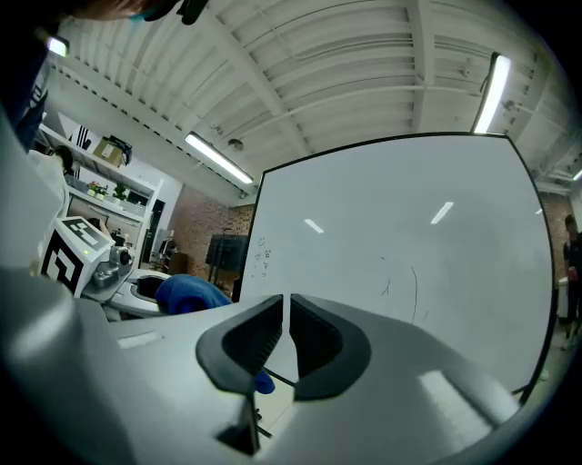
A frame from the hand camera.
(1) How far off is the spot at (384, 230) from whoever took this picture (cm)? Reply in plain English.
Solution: Looking through the camera, the spot at (384, 230) is about 34 cm away.
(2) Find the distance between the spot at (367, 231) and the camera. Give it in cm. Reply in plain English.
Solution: Seen from the camera, the spot at (367, 231) lies at a depth of 36 cm.
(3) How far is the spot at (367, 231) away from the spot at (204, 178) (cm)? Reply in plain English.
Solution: The distance of the spot at (367, 231) from the spot at (204, 178) is about 308 cm.
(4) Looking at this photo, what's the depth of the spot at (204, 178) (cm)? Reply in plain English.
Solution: Along the camera's viewing axis, the spot at (204, 178) is 251 cm out.
